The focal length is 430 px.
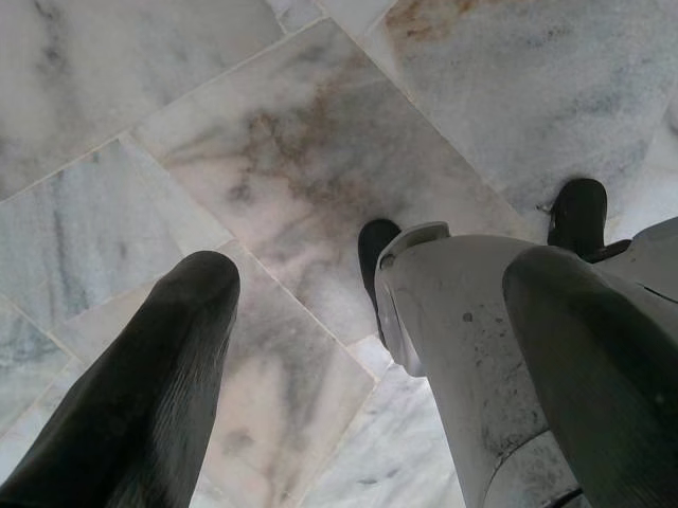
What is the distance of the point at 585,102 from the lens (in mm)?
573

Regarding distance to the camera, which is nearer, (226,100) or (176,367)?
(176,367)

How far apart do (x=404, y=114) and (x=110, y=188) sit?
0.433 meters

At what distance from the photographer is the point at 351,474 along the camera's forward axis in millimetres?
666

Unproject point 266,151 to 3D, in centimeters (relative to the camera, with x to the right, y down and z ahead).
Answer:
(-10.6, -15.3, 59.2)

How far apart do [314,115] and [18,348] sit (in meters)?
0.578

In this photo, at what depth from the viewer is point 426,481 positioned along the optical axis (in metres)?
0.667

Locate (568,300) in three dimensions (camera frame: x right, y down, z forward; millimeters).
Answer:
(42, 7, 78)

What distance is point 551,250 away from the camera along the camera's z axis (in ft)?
0.315

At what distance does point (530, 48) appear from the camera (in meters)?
0.563

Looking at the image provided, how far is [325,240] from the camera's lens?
24.01 inches

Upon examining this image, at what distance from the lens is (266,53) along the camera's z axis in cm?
57.1

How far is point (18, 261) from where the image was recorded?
24.61 inches

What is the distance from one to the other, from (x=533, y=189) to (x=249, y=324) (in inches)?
17.89

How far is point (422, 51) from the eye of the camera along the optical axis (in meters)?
0.568

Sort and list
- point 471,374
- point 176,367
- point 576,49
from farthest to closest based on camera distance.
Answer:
1. point 576,49
2. point 471,374
3. point 176,367

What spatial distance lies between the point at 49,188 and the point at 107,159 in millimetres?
99

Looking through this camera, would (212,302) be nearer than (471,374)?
Yes

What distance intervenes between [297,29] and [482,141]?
0.297 metres

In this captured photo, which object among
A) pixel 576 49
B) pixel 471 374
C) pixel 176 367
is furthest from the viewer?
pixel 576 49

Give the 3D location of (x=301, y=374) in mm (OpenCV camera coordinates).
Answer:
(-61, 172, 639)

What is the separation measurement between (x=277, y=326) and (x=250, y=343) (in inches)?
1.91

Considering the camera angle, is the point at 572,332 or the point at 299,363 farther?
the point at 299,363
